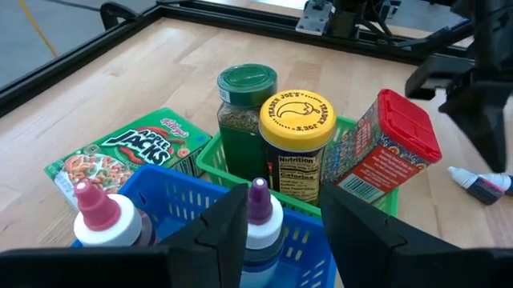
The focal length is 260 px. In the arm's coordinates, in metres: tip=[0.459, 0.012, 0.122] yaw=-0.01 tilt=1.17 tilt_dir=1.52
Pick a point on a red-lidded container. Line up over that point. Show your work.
Red-lidded container: pixel (385, 150)
Spot straight below the gripper: (275, 221)
Offset right in the picture ~ 0.077 m
Offset up in the picture ~ 0.058 m
Picture right, in the arm's axes = (cos(yaw), sin(yaw)) = (cos(-0.01), sin(-0.01)) = (1.000, -0.010)
Picture up, in the arm's axes = (-sin(yaw), cos(yaw)) = (0.010, 1.000)
Move = offset right * picture right + offset up * picture up = 0.077 * (1.000, -0.010) + 0.058 * (0.010, 1.000) = (0.078, 0.057) m
Target = tip + move = (0.459, 0.012) + (0.078, 0.057) = (0.537, 0.069) m
Distance to move = sqrt(0.078**2 + 0.057**2) = 0.097 m
Lined up to begin with (within 0.02 m)? 0.097 >= 0.02, so no
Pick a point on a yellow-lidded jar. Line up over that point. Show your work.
Yellow-lidded jar: pixel (296, 134)
Spot straight below the gripper: (275, 221)
Offset right in the picture ~ 0.013 m
Offset up in the picture ~ 0.048 m
Picture right, in the arm's axes = (cos(yaw), sin(yaw)) = (cos(-0.01), sin(-0.01)) = (1.000, -0.010)
Picture up, in the arm's axes = (-sin(yaw), cos(yaw)) = (0.010, 1.000)
Move = offset right * picture right + offset up * picture up = 0.013 * (1.000, -0.010) + 0.048 * (0.010, 1.000) = (0.013, 0.048) m
Target = tip + move = (0.459, 0.012) + (0.013, 0.048) = (0.472, 0.060) m
Distance to move = sqrt(0.013**2 + 0.048**2) = 0.050 m
Lined up to begin with (within 0.02 m)? 0.050 >= 0.02, so no
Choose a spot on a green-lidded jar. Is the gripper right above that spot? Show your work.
Green-lidded jar: pixel (244, 111)
Spot straight below the gripper: (275, 221)
Offset right in the picture ~ -0.019 m
Offset up in the picture ~ 0.089 m
Picture right, in the arm's axes = (cos(yaw), sin(yaw)) = (cos(-0.01), sin(-0.01)) = (1.000, -0.010)
Picture up, in the arm's axes = (-sin(yaw), cos(yaw)) = (0.010, 1.000)
Move = offset right * picture right + offset up * picture up = -0.019 * (1.000, -0.010) + 0.089 * (0.010, 1.000) = (-0.018, 0.089) m
Target = tip + move = (0.459, 0.012) + (-0.018, 0.089) = (0.441, 0.101) m
Distance to move = sqrt((-0.018)**2 + 0.089**2) = 0.091 m
Lined up (within 0.02 m)? 0.091 >= 0.02, so no
